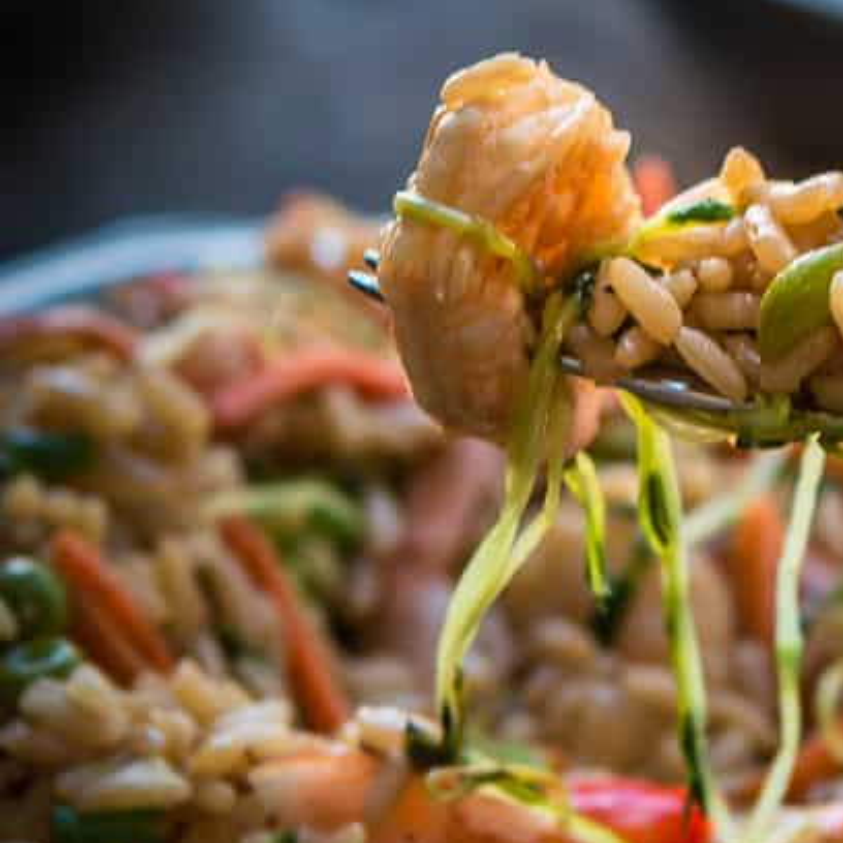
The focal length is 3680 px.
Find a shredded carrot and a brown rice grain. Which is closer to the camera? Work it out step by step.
Shredded carrot: pixel (294, 627), depth ≈ 35.6 cm
Brown rice grain: pixel (122, 786), depth ≈ 32.2 cm
Compare the depths: 32.2 < 35.6
Answer: brown rice grain
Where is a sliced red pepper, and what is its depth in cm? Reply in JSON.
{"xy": [641, 813], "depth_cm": 34.1}
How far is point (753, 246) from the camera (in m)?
0.304
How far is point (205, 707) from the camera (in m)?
0.334
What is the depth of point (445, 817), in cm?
32.5
